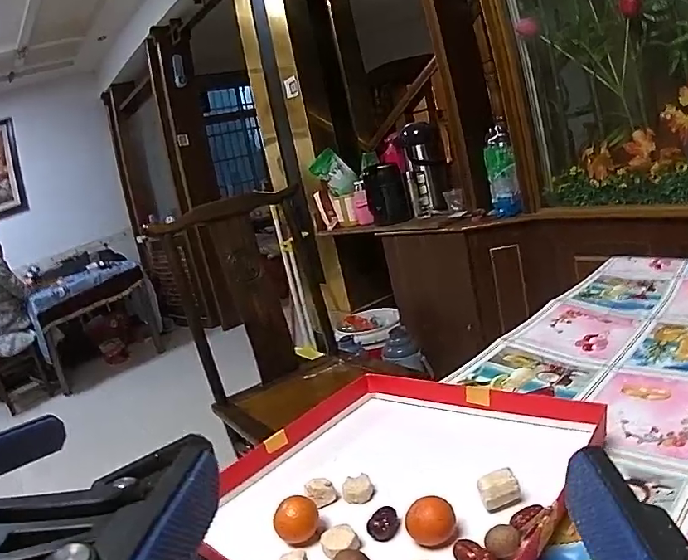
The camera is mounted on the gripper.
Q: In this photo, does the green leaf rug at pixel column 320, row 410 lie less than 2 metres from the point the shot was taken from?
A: There isn't a green leaf rug in this view.
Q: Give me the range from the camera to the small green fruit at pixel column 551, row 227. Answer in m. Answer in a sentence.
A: I can't find the small green fruit in this picture.
Q: Locate a wooden chair and estimate the distance from the camera (m).
A: column 263, row 344, 1.35 metres
